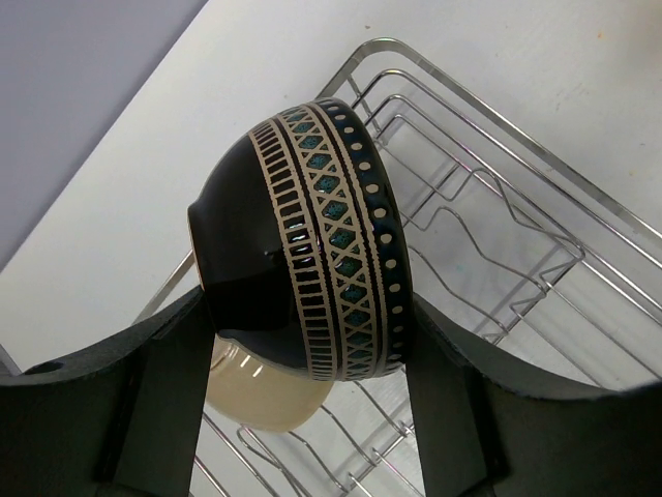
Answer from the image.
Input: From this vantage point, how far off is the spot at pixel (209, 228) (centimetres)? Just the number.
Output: 12.2
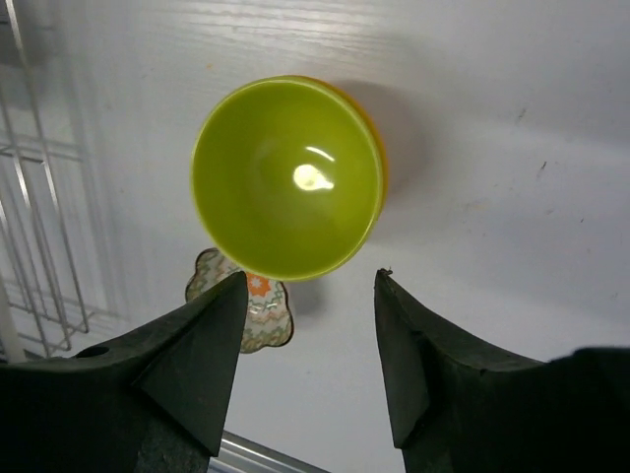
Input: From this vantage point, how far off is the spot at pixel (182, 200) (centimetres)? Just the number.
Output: 33.7
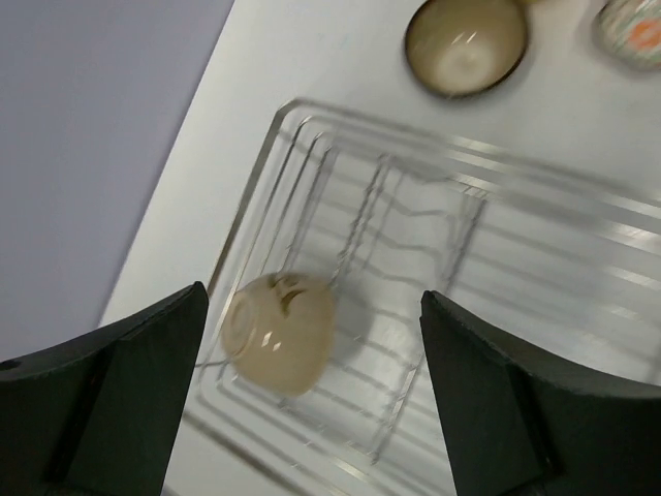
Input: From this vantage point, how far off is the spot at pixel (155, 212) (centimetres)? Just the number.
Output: 53.4
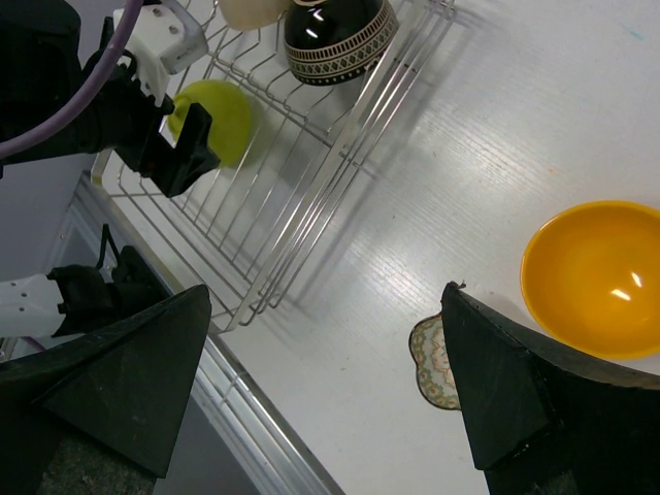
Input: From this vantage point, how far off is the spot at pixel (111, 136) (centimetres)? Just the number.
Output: 33.7
